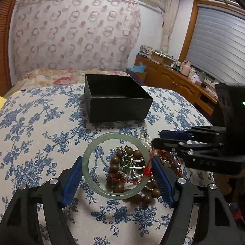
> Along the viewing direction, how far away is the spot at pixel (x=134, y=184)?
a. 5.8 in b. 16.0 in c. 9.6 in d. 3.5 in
a. 5.8 in
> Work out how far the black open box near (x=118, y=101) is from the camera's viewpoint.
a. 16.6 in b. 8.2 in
b. 8.2 in
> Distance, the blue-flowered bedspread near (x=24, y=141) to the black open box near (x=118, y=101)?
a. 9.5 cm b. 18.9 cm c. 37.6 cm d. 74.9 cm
b. 18.9 cm
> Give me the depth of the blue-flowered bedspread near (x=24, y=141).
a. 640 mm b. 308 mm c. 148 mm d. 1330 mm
c. 148 mm
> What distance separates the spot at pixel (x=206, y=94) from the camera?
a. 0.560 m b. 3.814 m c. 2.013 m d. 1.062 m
d. 1.062 m
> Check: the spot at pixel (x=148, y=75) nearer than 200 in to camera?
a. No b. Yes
b. Yes
